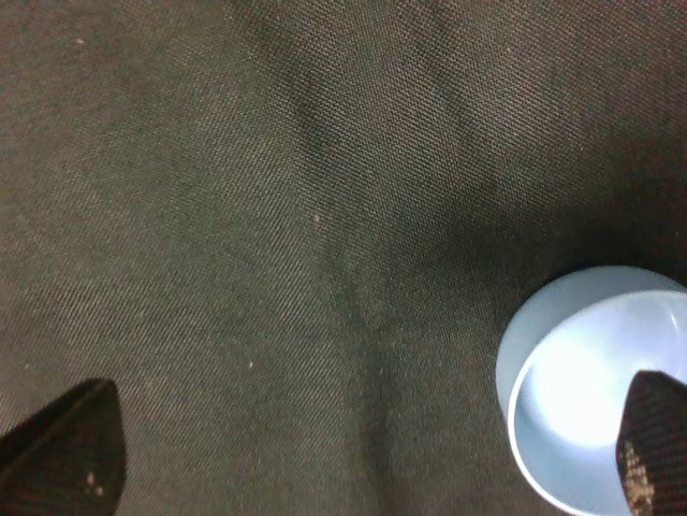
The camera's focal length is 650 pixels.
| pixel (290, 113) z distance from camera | 31 centimetres. |
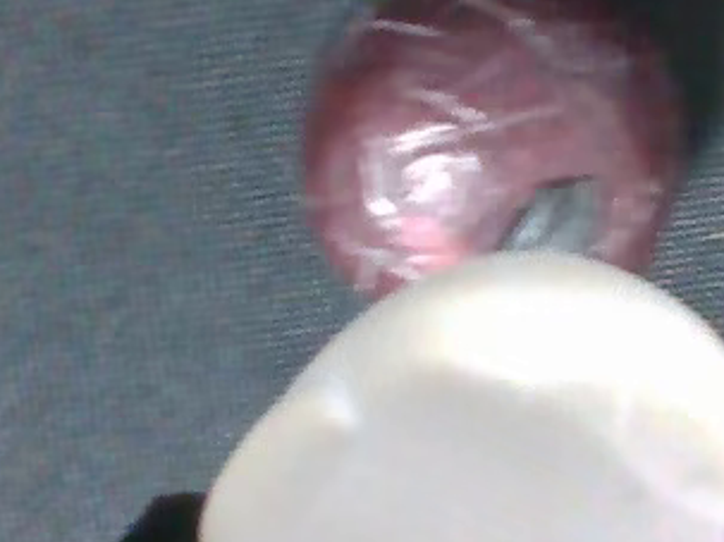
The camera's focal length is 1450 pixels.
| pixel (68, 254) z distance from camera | 27 centimetres. |
